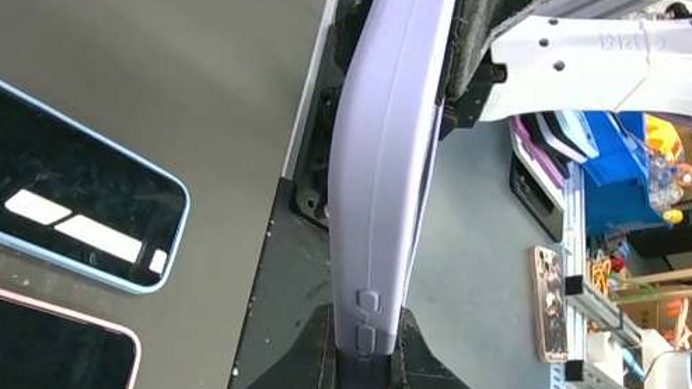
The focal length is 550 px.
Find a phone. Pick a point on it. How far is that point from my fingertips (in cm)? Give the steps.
Where the fingertips would meet: pixel (365, 322), depth ≈ 14.9 cm
Phone: pixel (4, 170), depth ≈ 27.0 cm
Forward = object depth - fingertip depth = 27.0 - 14.9 = 12.1 cm
Right of the fingertips ≈ -17.8 cm
Down from the fingertips ≈ -6.0 cm
Distance = √(forward² + right² + down²) = √(12.1² + (-17.8)² + (-6.0)²) = 22.3 cm
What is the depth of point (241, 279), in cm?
37.7
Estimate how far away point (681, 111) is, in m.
0.39
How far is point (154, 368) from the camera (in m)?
0.32
